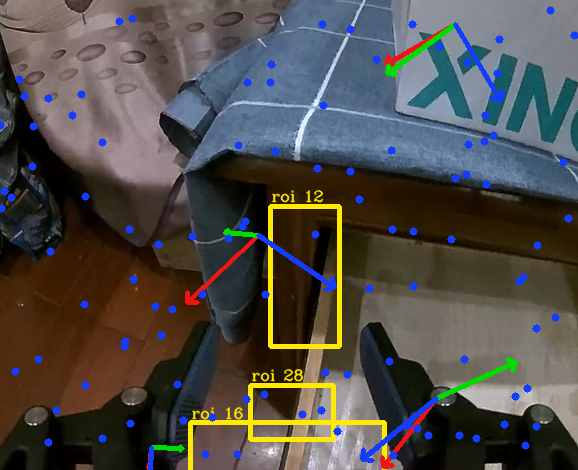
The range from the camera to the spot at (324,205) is 214 millimeters.
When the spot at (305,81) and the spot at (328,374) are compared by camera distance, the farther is the spot at (328,374).
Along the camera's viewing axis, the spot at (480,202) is 142 millimeters out.
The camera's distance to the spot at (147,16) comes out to 388 millimeters.
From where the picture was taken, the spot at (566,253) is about 190 millimeters away.
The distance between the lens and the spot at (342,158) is 129 millimeters.
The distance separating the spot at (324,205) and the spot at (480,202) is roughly 97 millimeters.
